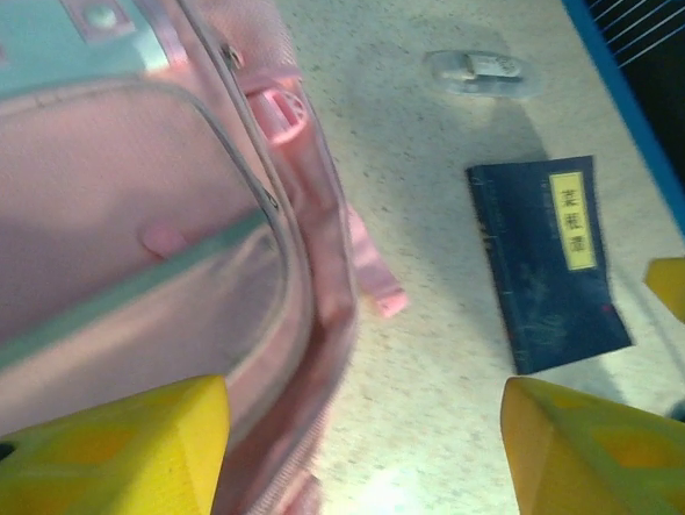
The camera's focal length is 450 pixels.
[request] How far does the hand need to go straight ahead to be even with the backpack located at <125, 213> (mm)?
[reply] Around 119 millimetres to go.
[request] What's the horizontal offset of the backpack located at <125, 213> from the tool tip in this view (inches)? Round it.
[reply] I'd say 4 inches to the left.
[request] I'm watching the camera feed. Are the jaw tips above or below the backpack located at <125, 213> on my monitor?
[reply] The jaw tips appear below the backpack located at <125, 213> in the photo.
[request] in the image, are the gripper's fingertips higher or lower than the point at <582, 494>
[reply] The gripper's fingertips are higher in the image.
